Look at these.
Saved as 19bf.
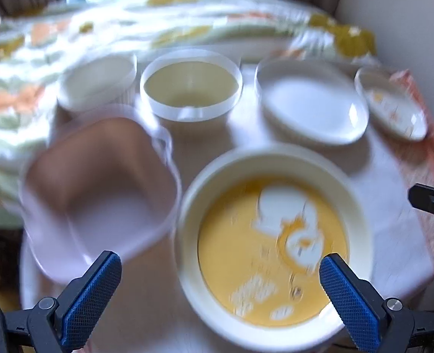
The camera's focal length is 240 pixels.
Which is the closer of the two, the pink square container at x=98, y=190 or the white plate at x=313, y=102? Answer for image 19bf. the pink square container
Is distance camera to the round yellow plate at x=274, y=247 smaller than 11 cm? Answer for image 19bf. no
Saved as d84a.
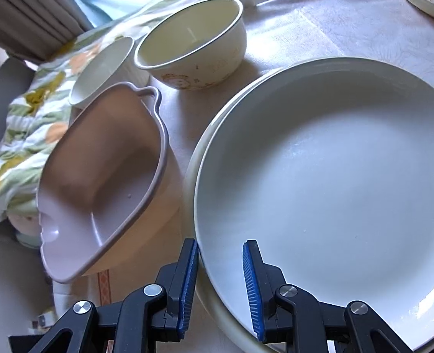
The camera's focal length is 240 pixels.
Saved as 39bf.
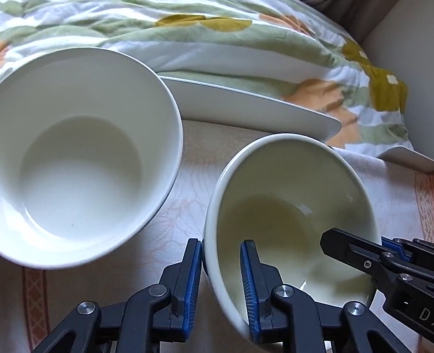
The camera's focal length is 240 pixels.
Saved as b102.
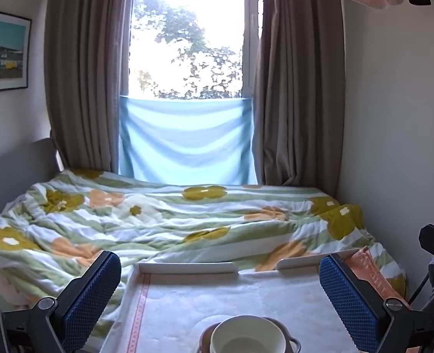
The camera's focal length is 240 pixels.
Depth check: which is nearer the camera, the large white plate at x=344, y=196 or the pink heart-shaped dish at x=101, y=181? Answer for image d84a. the large white plate
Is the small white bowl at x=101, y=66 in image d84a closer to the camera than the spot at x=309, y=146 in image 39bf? no
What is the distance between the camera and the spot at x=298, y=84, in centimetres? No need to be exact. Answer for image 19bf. around 41 cm
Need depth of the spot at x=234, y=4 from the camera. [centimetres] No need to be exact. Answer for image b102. around 177 cm
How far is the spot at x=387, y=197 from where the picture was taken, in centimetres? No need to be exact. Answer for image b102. around 120 cm
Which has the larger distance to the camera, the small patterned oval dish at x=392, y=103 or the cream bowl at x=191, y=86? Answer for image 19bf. the small patterned oval dish
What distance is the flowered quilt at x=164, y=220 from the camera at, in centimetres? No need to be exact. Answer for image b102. around 130 cm
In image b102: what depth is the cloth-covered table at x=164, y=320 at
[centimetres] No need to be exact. around 49 cm
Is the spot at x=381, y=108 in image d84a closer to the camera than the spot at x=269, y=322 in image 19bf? yes
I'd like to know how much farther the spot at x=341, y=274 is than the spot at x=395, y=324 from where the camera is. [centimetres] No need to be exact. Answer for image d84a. around 4 cm
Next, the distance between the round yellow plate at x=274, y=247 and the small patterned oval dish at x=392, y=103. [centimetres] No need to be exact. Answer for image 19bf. around 46 cm
